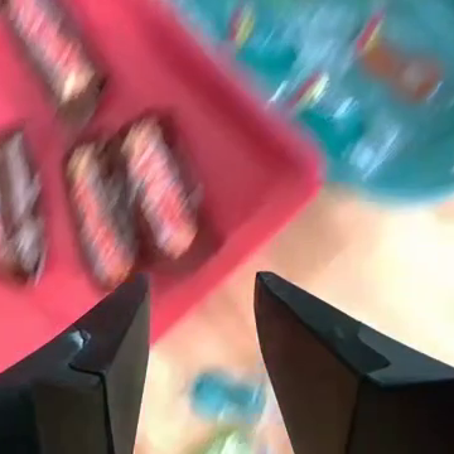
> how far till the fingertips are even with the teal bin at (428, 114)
5.7 inches
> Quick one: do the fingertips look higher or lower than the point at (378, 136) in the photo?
lower
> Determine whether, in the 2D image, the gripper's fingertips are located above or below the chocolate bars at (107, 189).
below
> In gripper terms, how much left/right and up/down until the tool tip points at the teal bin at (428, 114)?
5.3 inches to the right, 1.3 inches up
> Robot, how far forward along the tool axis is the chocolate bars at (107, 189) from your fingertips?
5.2 inches
